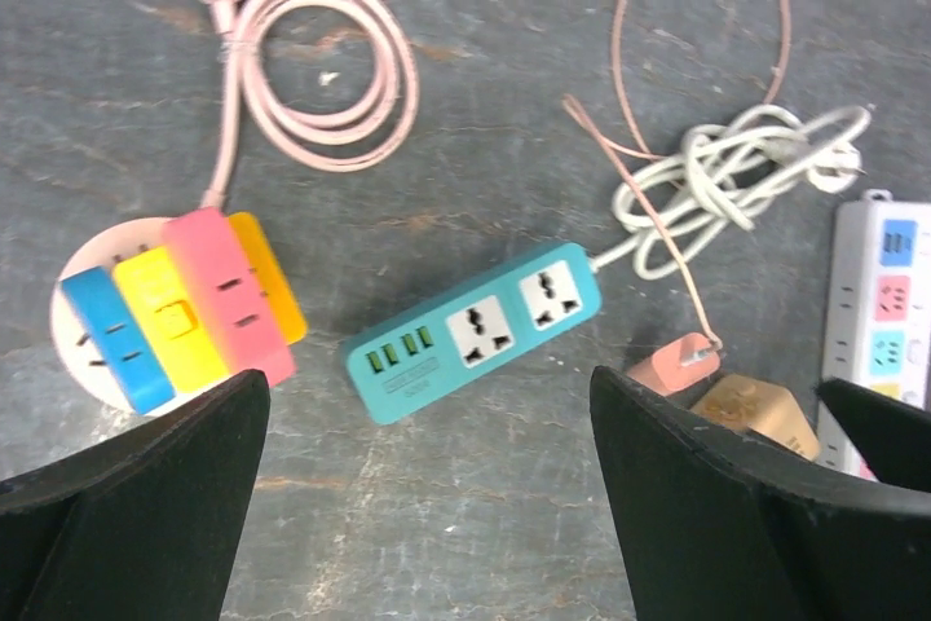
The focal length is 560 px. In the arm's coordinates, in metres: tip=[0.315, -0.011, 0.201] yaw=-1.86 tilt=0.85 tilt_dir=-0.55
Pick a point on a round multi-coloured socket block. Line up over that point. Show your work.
Round multi-coloured socket block: at (175, 317)
Going straight down, the gripper lands at: (337, 322)
Offset right in the image: about -0.075 m
Offset up in the image: about 0.011 m
Image right, in the arm's axes = (cos(yaw), sin(yaw)) = (cos(-1.86), sin(-1.86)) = (-0.285, -0.958)
Image up, in the arm's axes = (-sin(yaw), cos(yaw)) = (0.958, -0.285)
Move = offset right * image right + offset up * image up = -0.075 * (-0.285, -0.958) + 0.011 * (0.958, -0.285) = (0.032, 0.069) m
Goal = tip + move = (0.315, -0.011) + (0.032, 0.069) = (0.347, 0.058) m
Length of the move = sqrt(0.032^2 + 0.069^2) = 0.076 m
Lined up before the move (within 0.02 m)? 0.076 >= 0.02, so no
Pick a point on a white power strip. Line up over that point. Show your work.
White power strip: at (891, 312)
Going straight down, the gripper lands at: (337, 322)
Offset right in the image: about 0.415 m
Offset up in the image: about -0.002 m
Image right, in the arm's axes = (cos(yaw), sin(yaw)) = (cos(-1.86), sin(-1.86)) = (-0.285, -0.958)
Image up, in the arm's axes = (-sin(yaw), cos(yaw)) = (0.958, -0.285)
Move = offset right * image right + offset up * image up = 0.415 * (-0.285, -0.958) + (-0.002) * (0.958, -0.285) = (-0.120, -0.397) m
Goal = tip + move = (0.315, -0.011) + (-0.120, -0.397) = (0.195, -0.408) m
Length of the move = sqrt((-0.120)^2 + (-0.397)^2) = 0.415 m
Lined up before the move (within 0.02 m)? 0.415 >= 0.02, so no
